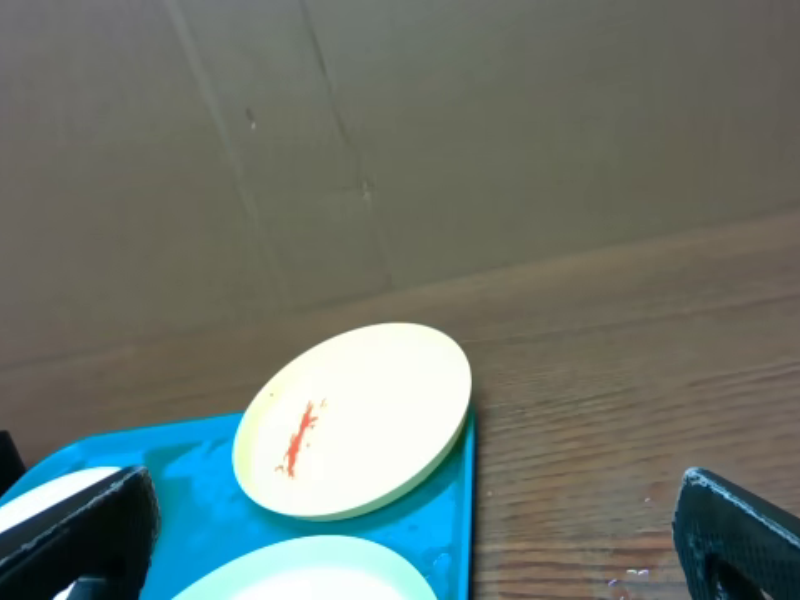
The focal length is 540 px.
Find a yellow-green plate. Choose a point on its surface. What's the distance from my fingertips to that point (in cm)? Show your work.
Where the fingertips would meet: pixel (412, 496), depth ~ 9.5 cm
Yellow-green plate: pixel (360, 415), depth ~ 42.5 cm
Forward = object depth - fingertip depth = 42.5 - 9.5 = 33.0 cm
Right of the fingertips ~ -4.1 cm
Down from the fingertips ~ 5.8 cm
Distance = sqrt(forward**2 + right**2 + down**2) = sqrt(33.0**2 + (-4.1)**2 + 5.8**2) = 33.8 cm
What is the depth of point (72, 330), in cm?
78.0
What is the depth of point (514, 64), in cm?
53.3
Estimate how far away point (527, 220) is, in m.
0.604
